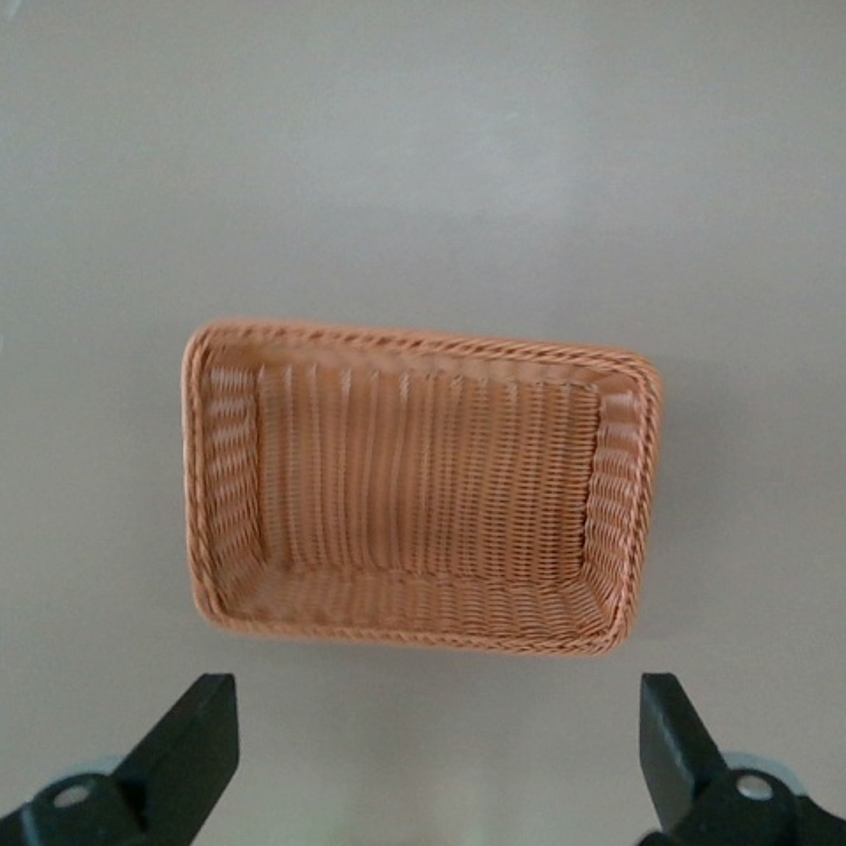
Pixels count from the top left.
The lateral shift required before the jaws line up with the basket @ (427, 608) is 3.5 centimeters to the left.
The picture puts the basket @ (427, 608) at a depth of 54.8 centimeters.
